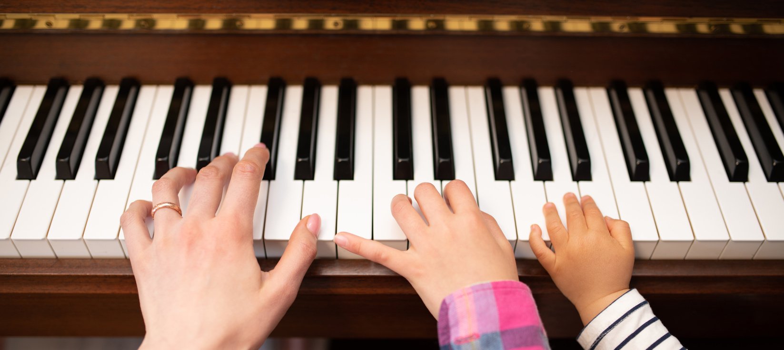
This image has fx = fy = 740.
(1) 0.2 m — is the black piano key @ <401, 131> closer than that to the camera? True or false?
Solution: False.
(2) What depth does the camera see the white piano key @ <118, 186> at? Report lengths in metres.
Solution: 0.516 m.
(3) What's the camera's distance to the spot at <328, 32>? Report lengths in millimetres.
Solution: 544 mm.
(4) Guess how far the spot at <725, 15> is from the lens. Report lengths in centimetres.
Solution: 52.7 cm.
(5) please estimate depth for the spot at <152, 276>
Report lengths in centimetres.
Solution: 44.7 cm.
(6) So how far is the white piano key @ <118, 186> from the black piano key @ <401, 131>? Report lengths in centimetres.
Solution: 20.3 cm.
